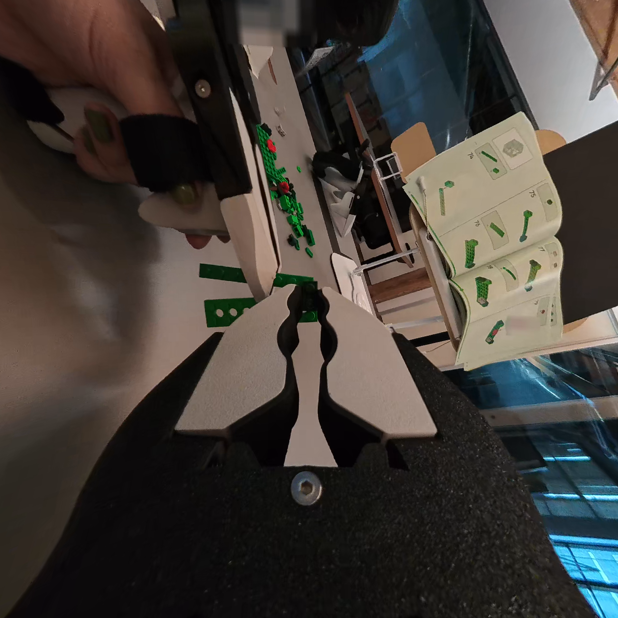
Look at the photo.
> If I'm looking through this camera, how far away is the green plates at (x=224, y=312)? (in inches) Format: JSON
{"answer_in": 5.9}
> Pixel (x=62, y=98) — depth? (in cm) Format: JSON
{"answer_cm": 12.2}
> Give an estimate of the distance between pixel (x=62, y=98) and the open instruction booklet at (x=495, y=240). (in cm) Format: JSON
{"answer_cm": 47.8}
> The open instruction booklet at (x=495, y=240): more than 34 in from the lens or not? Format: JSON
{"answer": false}
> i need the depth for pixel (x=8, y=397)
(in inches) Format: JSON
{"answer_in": 4.0}
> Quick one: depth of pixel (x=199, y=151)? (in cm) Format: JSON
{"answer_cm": 10.8}
